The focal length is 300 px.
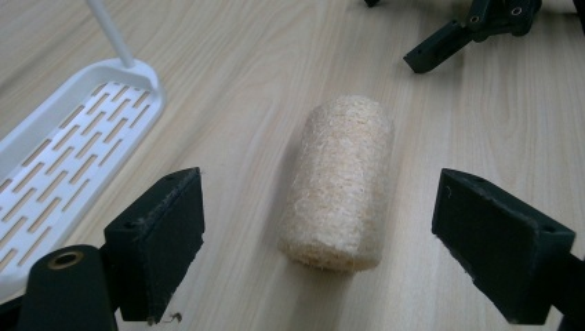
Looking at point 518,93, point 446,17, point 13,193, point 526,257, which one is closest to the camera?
point 526,257

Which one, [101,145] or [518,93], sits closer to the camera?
[101,145]

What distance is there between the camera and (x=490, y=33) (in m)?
0.194

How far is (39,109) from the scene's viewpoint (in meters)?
0.190

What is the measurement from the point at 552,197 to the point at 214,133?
0.213 m

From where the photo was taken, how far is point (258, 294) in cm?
14.8

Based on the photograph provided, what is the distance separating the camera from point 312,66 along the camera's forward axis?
236 millimetres

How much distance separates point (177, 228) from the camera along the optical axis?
0.254ft

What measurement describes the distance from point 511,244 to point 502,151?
0.514 feet

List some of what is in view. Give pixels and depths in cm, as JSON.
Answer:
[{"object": "loofah", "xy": [341, 181], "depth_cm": 12.8}]

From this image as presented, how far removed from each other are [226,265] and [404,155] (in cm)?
12.7

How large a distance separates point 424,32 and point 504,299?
24.9cm

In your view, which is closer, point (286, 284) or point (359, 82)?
point (286, 284)

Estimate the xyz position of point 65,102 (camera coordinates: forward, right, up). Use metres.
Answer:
(0.201, -0.154, 0.043)

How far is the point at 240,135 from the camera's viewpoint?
0.655ft

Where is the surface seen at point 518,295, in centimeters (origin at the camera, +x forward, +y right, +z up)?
(6.7, 5.1, -2.9)

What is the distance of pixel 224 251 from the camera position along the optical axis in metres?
0.159

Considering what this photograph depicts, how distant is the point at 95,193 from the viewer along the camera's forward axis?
174 millimetres
